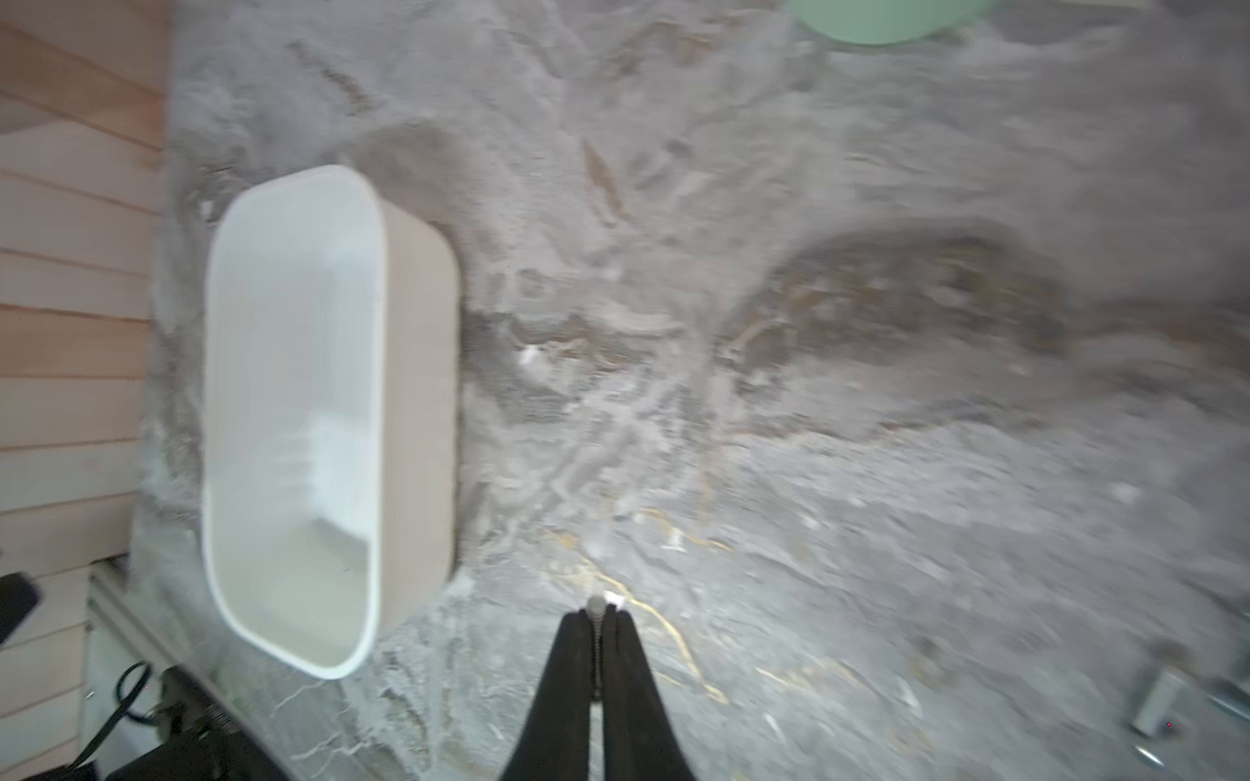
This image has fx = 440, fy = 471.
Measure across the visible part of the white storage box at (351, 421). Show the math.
Actual size ~ 16.0 cm
Edges: (203, 419), (455, 424)
Apparent size = sqrt((455 - 203)**2 + (424 - 419)**2) = 252 px
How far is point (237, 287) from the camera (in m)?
0.27
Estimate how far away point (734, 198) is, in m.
0.20
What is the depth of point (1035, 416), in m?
0.15
